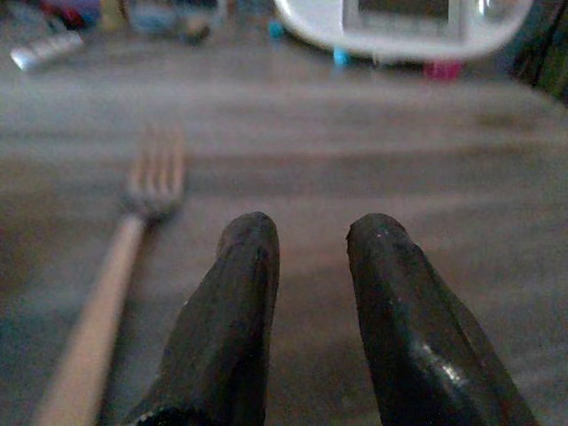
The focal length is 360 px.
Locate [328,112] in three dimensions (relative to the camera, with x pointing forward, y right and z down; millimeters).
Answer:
(258, 32, -70)

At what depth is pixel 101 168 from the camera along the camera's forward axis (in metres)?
0.177

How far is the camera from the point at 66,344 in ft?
0.344

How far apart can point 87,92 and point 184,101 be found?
70mm

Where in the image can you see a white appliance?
(399, 21)

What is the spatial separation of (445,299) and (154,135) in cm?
18.9

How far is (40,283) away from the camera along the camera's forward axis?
4.75 inches

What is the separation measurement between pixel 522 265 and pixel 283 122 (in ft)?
0.516

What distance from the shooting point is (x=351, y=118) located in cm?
25.2

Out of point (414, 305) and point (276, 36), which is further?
point (276, 36)

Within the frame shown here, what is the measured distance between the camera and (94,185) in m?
0.164

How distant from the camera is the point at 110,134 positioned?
207 mm

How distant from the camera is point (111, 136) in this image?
0.673 feet

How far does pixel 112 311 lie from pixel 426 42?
13.96 inches

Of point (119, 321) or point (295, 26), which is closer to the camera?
point (119, 321)

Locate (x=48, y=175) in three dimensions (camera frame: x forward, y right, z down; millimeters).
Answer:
(169, -112, -16)

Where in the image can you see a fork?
(114, 284)

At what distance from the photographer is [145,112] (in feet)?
0.771

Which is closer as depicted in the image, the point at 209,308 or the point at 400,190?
the point at 209,308
